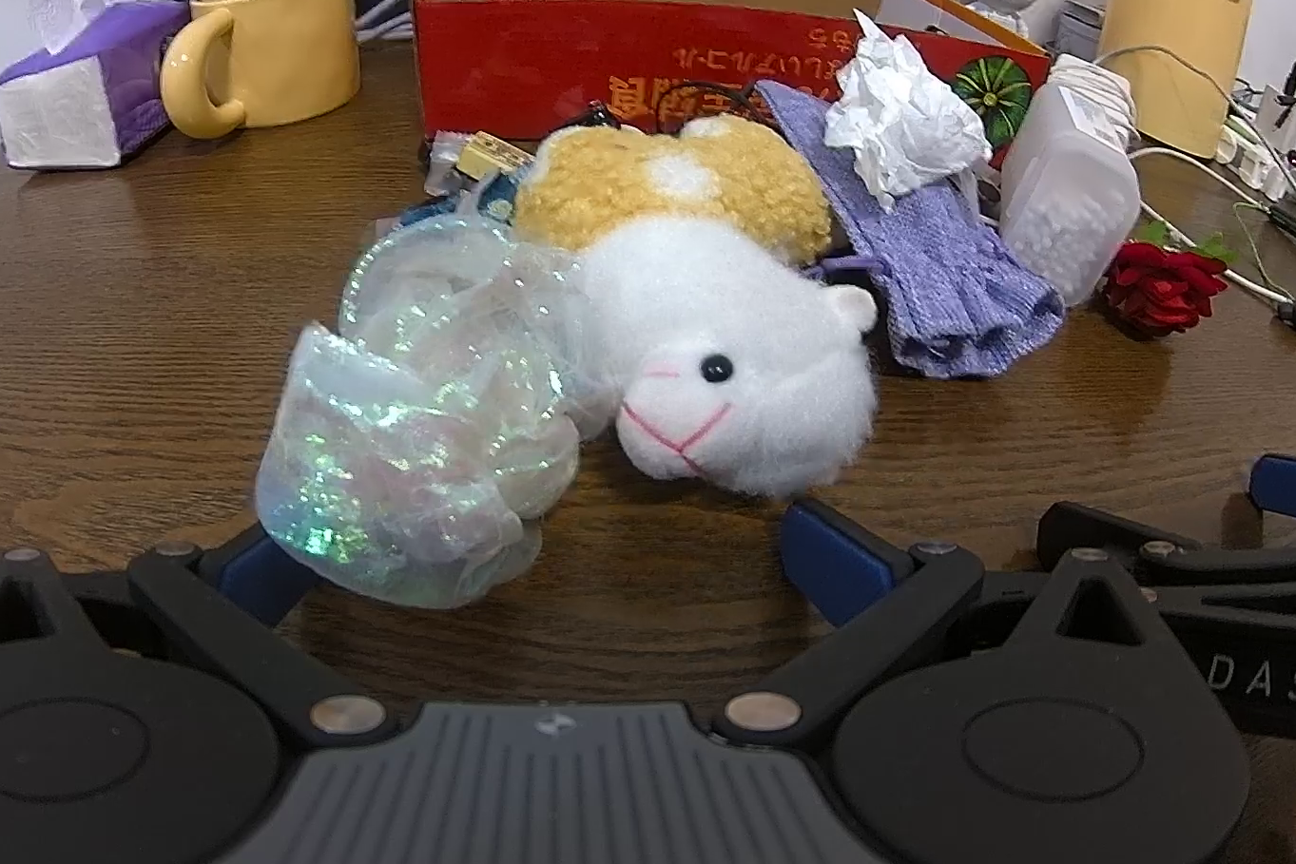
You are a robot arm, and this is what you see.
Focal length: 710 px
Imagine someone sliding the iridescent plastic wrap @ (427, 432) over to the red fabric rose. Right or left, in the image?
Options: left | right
right

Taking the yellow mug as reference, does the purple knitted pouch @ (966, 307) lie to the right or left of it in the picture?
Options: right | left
right

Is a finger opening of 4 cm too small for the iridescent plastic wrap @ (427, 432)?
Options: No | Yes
Yes

